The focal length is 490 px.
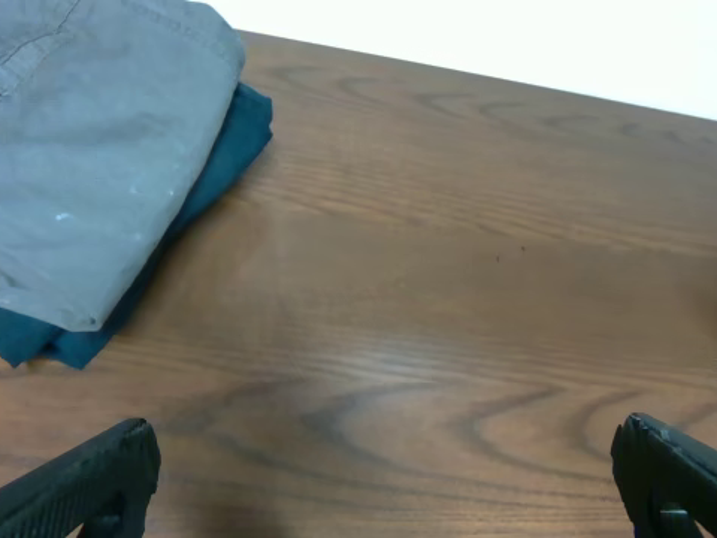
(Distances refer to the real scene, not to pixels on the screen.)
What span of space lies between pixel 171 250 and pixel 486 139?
417 mm

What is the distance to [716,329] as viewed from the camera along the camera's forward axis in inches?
19.27

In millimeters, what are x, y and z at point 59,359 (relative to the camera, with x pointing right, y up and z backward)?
(-211, -64, -353)

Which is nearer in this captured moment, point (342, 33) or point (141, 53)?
point (141, 53)

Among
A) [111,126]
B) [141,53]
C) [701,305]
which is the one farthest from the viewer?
[701,305]

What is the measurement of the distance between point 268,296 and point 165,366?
0.322 feet

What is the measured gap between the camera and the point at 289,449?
0.343m

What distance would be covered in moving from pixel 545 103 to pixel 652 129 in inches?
7.15

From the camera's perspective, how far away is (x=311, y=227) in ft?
1.572

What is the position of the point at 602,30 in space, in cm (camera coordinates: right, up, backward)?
(35.8, 34.9, -68.4)

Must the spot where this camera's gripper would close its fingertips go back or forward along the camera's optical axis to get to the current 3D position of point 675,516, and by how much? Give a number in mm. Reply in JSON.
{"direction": "back", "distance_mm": 19}

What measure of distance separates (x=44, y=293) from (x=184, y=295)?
0.358 ft

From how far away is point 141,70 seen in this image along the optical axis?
37.1 cm

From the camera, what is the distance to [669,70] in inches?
28.83

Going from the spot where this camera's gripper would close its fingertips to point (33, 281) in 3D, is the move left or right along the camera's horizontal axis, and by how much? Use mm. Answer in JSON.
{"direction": "left", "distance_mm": 206}

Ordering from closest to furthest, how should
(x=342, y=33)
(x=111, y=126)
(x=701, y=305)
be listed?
(x=111, y=126)
(x=701, y=305)
(x=342, y=33)

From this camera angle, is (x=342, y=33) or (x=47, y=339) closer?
(x=47, y=339)

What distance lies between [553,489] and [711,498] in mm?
332

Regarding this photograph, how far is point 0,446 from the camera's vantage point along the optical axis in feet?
1.038

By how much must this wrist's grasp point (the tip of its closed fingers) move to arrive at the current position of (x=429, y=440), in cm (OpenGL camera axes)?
(4.9, -9.5, -26.8)

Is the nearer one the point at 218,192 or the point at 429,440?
the point at 429,440

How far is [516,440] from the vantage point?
375 millimetres

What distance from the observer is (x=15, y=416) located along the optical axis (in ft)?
1.078

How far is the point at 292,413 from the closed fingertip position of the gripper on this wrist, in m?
0.280

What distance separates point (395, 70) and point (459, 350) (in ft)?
1.499

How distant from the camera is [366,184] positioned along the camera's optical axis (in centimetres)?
53.4

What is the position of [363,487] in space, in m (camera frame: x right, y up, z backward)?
(0.004, -0.151, -0.334)
